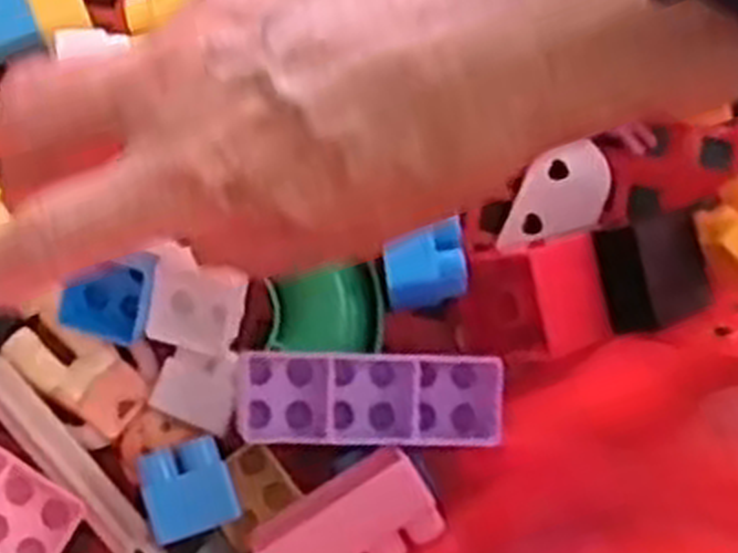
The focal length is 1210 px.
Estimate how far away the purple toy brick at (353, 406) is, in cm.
34.4
